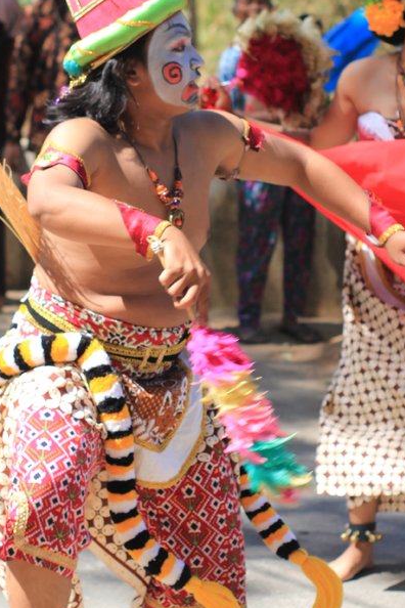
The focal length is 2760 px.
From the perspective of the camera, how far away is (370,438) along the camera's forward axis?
8.86m

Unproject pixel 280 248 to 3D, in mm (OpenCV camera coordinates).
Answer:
(449, -320, 15816)

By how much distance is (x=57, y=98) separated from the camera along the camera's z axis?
645 centimetres

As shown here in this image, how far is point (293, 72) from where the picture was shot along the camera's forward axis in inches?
359

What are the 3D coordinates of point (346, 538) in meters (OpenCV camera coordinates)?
(0.46, 0.75, 8.80)

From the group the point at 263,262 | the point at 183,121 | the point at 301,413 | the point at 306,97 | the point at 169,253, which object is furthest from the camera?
the point at 263,262

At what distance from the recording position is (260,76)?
30.1 feet

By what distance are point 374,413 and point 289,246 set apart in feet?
19.8

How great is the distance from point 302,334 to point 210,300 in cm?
135

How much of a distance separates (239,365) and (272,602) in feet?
5.10

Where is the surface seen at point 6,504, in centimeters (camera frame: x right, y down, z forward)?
(-43, 44, 601)

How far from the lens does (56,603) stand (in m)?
5.89

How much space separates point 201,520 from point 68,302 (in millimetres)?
608

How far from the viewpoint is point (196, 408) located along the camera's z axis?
6.52 m

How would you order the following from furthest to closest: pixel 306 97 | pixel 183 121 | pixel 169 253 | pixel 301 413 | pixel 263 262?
pixel 263 262, pixel 301 413, pixel 306 97, pixel 183 121, pixel 169 253

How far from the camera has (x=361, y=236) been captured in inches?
310

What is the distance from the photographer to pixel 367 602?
27.2ft

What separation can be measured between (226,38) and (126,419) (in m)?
21.2

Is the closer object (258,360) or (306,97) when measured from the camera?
(306,97)

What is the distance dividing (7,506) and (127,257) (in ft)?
2.18

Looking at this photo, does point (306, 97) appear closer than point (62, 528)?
No

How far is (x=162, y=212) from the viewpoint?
633 centimetres

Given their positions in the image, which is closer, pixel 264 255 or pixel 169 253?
pixel 169 253
